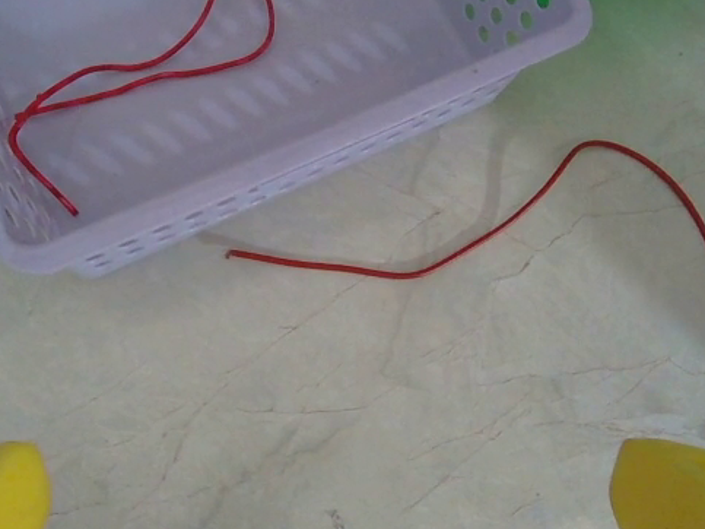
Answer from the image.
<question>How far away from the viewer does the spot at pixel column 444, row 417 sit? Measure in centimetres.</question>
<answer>28.0 cm</answer>
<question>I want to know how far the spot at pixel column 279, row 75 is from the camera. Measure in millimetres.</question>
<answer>301 mm</answer>
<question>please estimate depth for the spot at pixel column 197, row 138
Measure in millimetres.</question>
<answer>286 mm</answer>
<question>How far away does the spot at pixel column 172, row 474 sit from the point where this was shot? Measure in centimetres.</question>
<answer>25.4 cm</answer>
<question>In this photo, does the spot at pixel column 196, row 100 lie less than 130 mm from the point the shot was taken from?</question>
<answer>No</answer>
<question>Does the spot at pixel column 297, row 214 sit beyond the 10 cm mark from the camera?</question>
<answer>Yes</answer>
